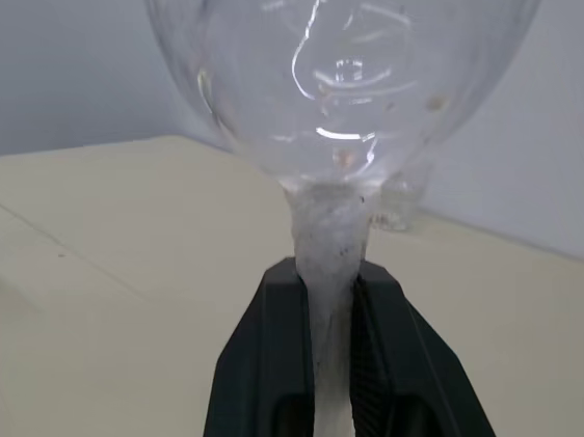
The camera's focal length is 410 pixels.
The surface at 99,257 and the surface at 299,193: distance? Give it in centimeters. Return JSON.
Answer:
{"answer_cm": 32.4}
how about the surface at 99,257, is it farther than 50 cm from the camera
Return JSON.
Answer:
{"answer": false}
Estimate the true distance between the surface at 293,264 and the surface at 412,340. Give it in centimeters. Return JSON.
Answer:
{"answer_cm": 2.9}
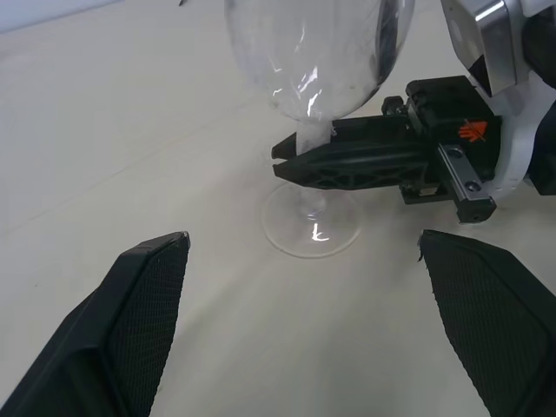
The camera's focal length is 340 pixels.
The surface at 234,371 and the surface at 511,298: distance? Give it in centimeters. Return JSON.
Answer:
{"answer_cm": 14.2}
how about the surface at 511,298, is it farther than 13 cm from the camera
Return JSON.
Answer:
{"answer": false}
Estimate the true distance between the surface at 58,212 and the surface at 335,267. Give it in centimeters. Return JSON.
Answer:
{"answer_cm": 19.8}
